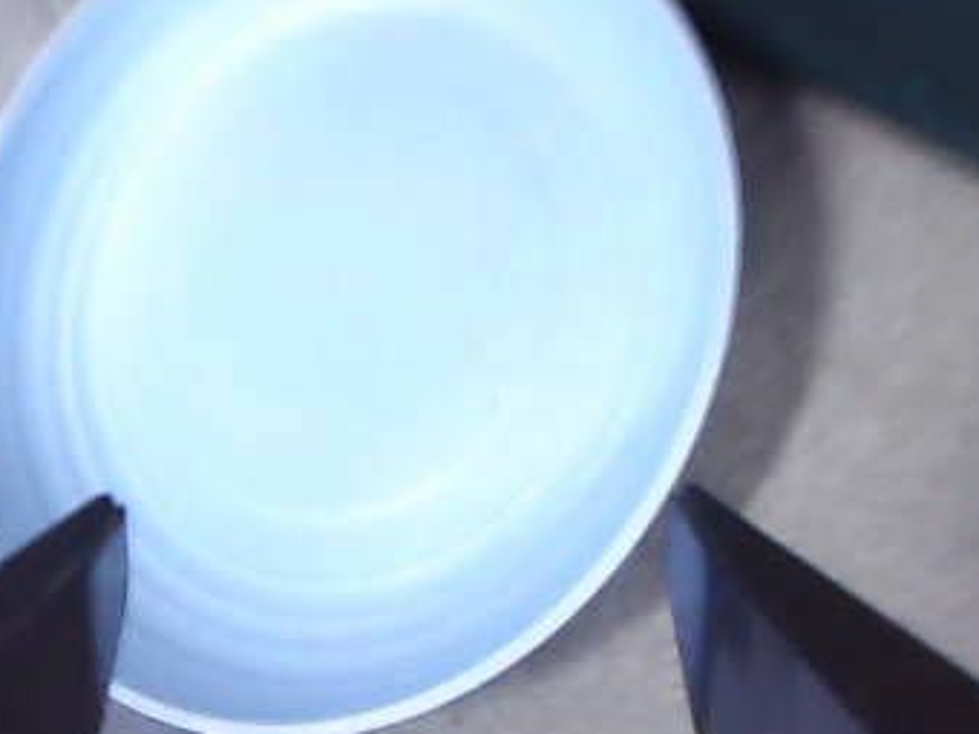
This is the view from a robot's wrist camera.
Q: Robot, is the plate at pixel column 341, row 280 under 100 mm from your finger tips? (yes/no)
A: no
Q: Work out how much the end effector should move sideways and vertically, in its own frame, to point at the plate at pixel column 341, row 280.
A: 13 mm left; 54 mm down
